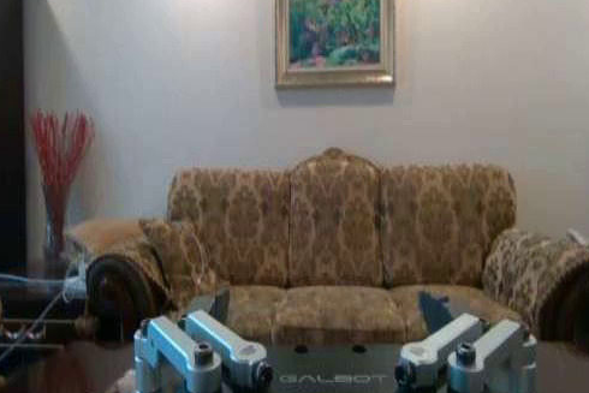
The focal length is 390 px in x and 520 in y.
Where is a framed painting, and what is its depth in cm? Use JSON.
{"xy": [335, 19], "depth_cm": 257.6}
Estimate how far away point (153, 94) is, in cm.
268.0
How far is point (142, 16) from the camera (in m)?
2.696
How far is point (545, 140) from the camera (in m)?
2.468
